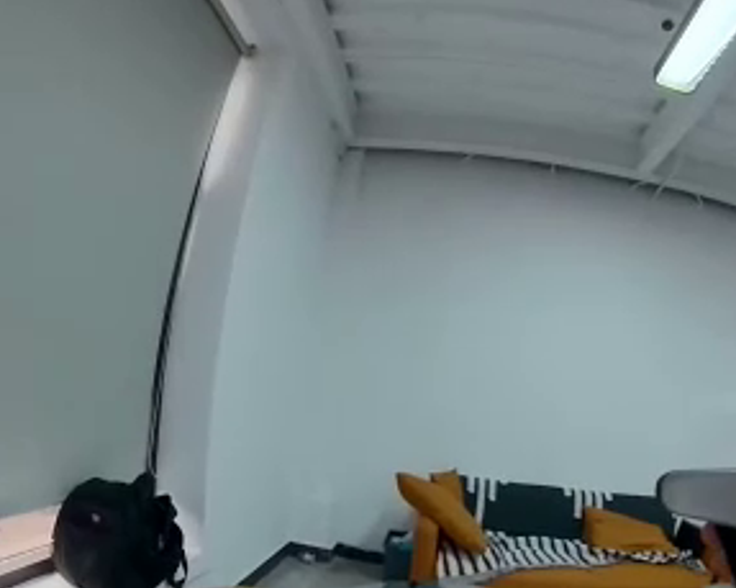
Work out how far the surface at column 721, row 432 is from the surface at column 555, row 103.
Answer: Close to 90.8 inches.
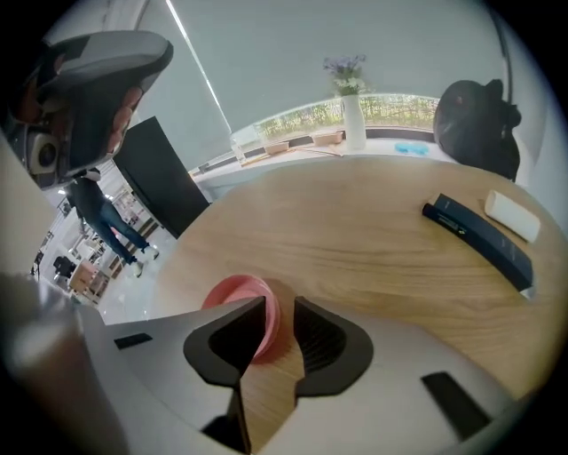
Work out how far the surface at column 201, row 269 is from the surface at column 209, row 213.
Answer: Close to 7.5 inches.
